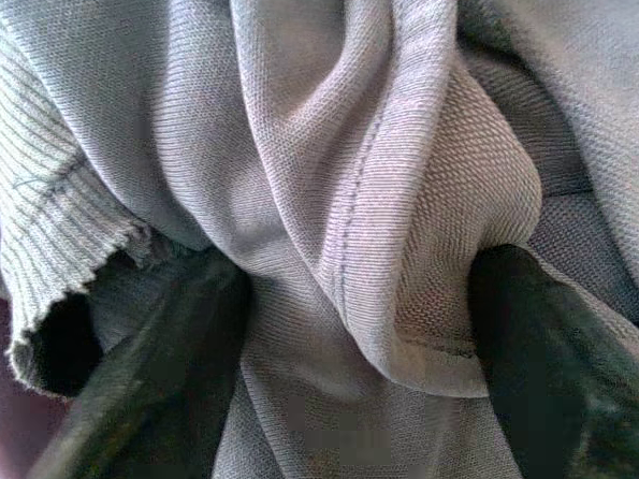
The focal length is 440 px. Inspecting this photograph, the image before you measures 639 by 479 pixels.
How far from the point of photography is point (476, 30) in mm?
83

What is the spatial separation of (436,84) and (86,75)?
0.055m

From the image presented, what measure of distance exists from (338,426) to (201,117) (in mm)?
69

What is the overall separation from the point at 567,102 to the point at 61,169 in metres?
0.095

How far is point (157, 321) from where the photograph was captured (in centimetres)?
6.6

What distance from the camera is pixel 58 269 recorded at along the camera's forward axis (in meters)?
0.075

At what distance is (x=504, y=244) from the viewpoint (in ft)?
0.281

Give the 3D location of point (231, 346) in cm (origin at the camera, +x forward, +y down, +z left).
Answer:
(7.9, 1.9, 1.6)

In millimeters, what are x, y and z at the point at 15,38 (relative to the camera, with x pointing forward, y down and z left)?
(66, -31, 47)

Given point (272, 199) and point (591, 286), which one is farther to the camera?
point (591, 286)

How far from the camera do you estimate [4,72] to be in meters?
0.075

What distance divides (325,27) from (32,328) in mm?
69

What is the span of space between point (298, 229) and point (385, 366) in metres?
0.030

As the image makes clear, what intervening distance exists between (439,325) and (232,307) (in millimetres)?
42

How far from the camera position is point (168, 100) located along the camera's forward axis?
0.072m

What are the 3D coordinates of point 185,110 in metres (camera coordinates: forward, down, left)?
(0.072, -0.022, 0.022)

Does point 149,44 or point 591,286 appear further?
point 591,286

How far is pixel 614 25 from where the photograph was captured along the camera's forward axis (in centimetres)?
8.9

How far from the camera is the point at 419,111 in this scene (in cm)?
6.5

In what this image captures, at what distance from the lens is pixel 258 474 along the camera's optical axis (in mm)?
91
